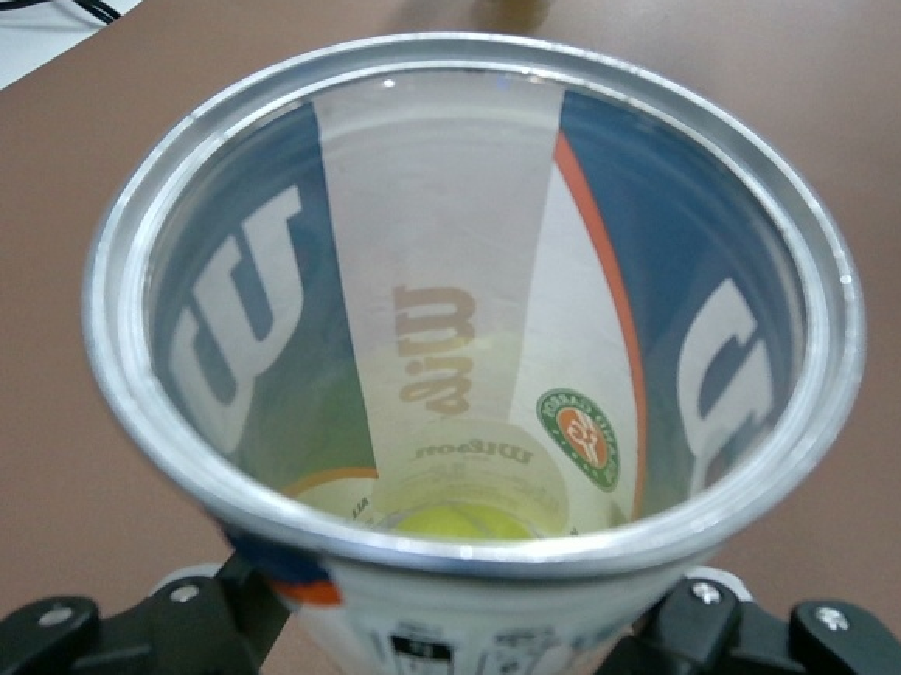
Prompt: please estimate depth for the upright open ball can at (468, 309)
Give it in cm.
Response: 16.2

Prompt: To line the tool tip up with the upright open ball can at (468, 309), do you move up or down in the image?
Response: up

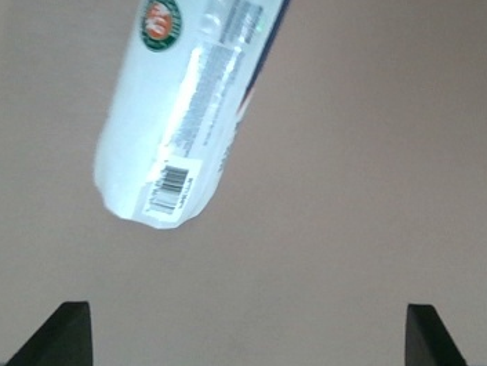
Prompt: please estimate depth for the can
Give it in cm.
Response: 25.6

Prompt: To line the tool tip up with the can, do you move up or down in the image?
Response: up

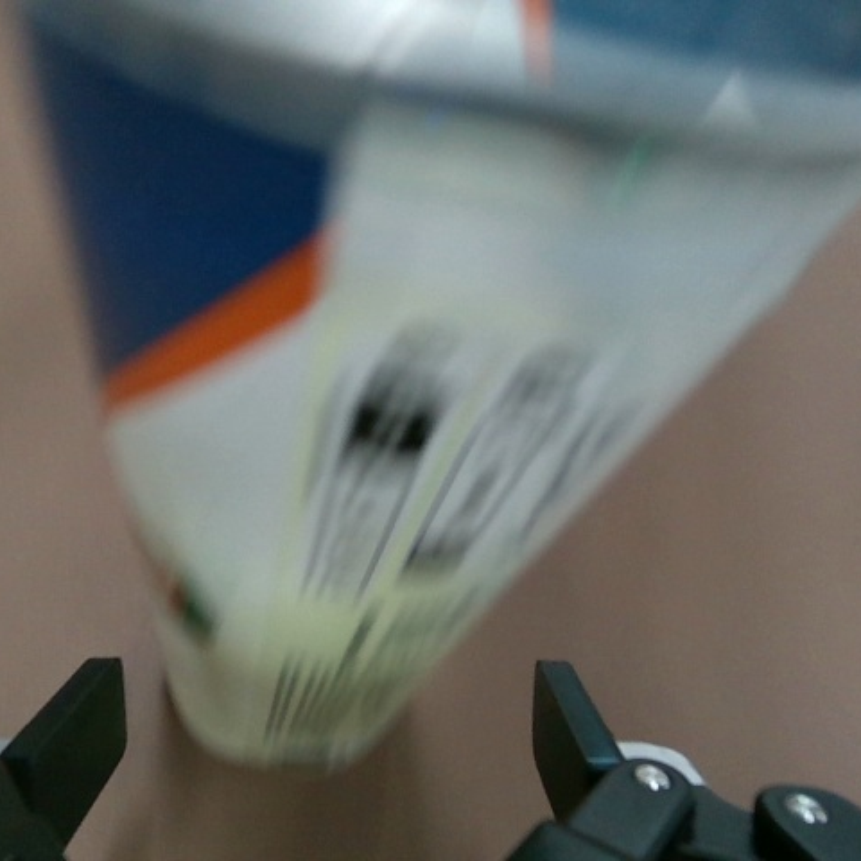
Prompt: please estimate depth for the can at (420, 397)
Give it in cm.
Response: 8.2

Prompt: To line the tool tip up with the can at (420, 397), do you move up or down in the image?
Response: up

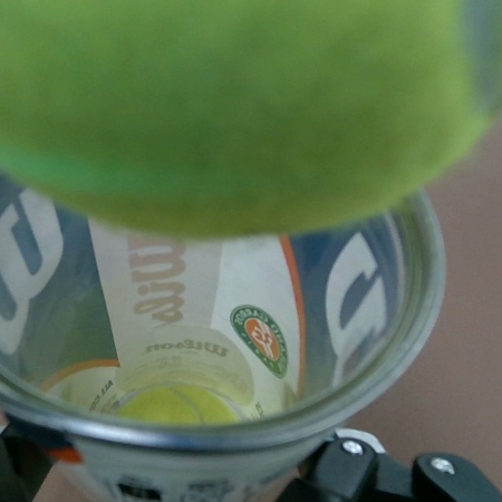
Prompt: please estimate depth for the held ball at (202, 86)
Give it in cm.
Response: 8.4

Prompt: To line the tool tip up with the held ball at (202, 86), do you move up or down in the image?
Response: up

